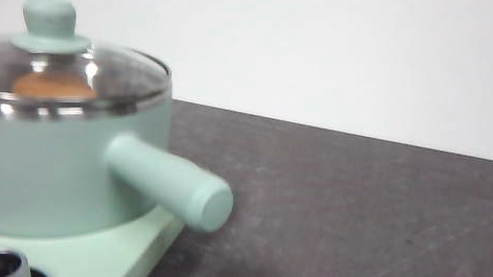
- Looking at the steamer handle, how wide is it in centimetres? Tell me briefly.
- I'd put it at 3.0 cm.
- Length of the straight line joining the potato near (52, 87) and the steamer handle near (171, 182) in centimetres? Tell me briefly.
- Roughly 9.0 cm.
